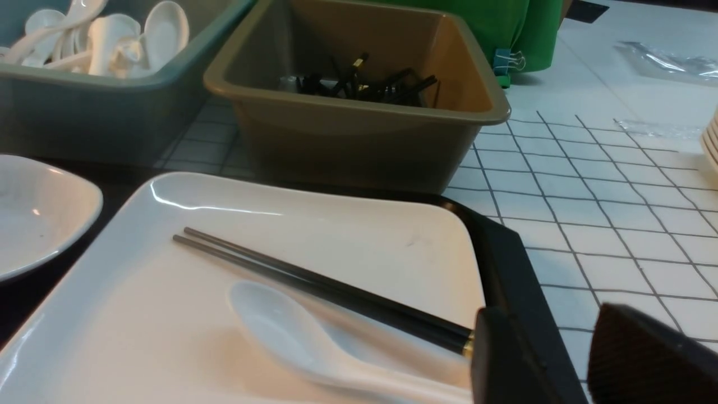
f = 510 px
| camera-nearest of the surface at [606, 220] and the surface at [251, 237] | surface at [251, 237] |
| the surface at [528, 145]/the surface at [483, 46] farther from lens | surface at [483, 46] |
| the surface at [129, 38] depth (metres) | 0.45 |
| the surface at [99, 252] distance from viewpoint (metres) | 0.31 |
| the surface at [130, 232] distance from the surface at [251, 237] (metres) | 0.08 |
